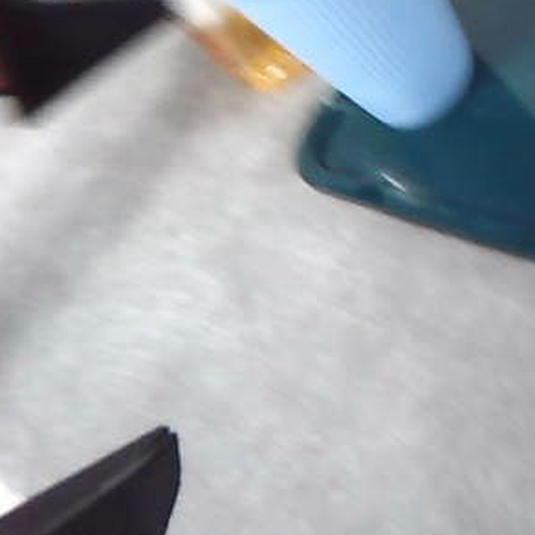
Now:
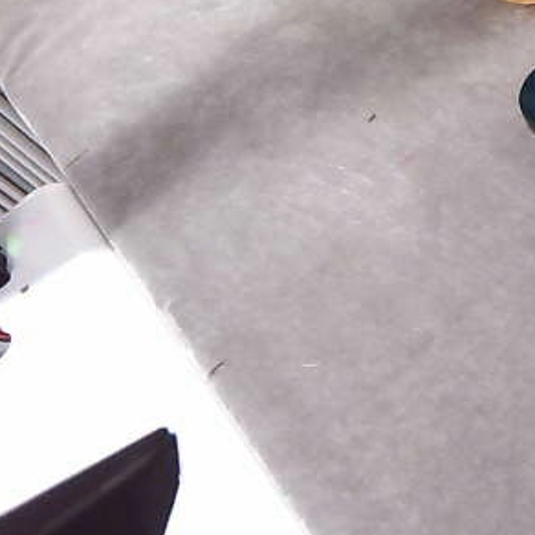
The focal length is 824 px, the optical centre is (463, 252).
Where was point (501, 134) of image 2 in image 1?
[290, 205]
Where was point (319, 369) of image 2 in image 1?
hidden
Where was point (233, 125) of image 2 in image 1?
[44, 286]
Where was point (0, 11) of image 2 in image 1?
out of view
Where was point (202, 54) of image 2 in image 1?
[1, 226]
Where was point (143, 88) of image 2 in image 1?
out of view
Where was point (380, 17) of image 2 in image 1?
[157, 133]
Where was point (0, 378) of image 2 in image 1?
out of view
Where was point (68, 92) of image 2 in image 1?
out of view
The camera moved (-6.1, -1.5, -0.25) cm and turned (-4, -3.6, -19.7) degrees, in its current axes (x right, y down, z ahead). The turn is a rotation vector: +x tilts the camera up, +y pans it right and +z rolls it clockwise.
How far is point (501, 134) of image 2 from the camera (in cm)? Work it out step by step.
Same point in image 1: (290, 205)
Lens distortion: small
With the camera's turn undone = (290, 205) rotated by (4, 3.6, 19.7) degrees = (377, 102)
Disparity in x = 377 − 501 = -124 px
Pixels from centre = 377 − 463 = -86 px
Depth = (focal length × move right − pixels from centre × move ahead) ÷ disparity = (824 × (-6.1) − (-86) × (-0.25)) ÷ (-124) = (-5026.4 − 21.5) ÷ (-124) = -5047.9 ÷ (-124) = 40.7 cm
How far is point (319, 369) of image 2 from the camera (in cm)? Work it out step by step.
Same point in image 1: hidden, so can't triangulate
Depth by eye ≈ 37.1 cm
